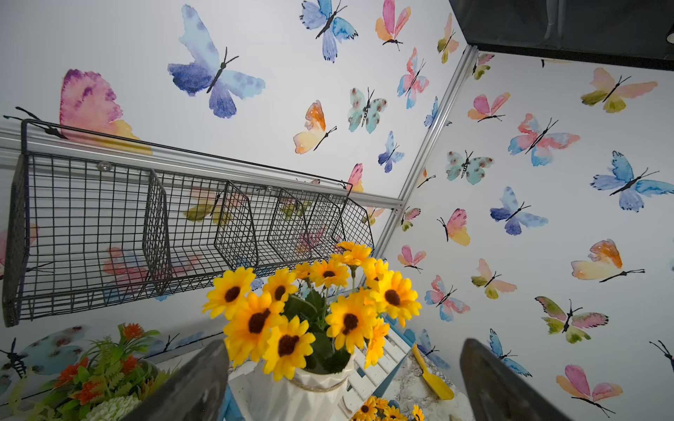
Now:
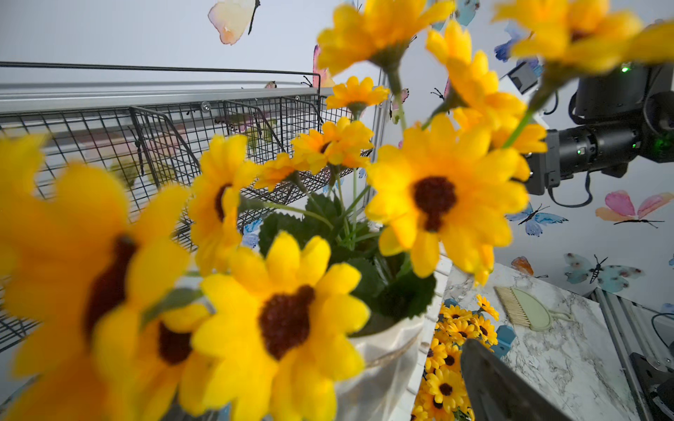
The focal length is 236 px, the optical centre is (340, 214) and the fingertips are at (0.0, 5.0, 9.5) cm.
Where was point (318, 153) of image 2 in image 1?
[322, 276]
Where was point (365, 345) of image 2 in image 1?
[309, 376]
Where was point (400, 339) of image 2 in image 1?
[326, 382]
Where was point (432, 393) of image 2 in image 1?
out of view
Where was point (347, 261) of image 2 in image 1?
[313, 332]
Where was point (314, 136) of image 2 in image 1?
[323, 264]
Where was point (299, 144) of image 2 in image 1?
[315, 268]
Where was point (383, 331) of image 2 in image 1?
[320, 374]
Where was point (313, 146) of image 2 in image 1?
[320, 271]
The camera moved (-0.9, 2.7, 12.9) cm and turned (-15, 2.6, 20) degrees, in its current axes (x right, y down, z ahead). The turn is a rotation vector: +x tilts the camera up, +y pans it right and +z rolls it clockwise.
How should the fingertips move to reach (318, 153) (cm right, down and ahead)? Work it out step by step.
Match in image 1: (322, 276)
Lens distortion: small, but non-square pixels can throw off triangulation
Depth ≈ 10.8 cm
Right of the camera ≈ -1.0 cm
Down from the camera ≈ -2.6 cm
From the fingertips = (right, down, depth) − fingertips = (-1.0, -2.6, 10.8) − (0.0, 5.0, 9.5) = (-1.0, -7.6, 1.3) cm
Is that point where the fingertips would close? no
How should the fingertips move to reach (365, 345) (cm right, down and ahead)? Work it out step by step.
Match in image 1: (309, 376)
Lens distortion: small, but non-square pixels can throw off triangulation
Depth ≈ 9.3 cm
Right of the camera ≈ 1.0 cm
Down from the camera ≈ 4.8 cm
From the fingertips = (right, down, depth) − fingertips = (1.0, 4.8, 9.3) − (0.0, 5.0, 9.5) = (1.0, -0.2, -0.2) cm
Is that point where the fingertips would close? yes
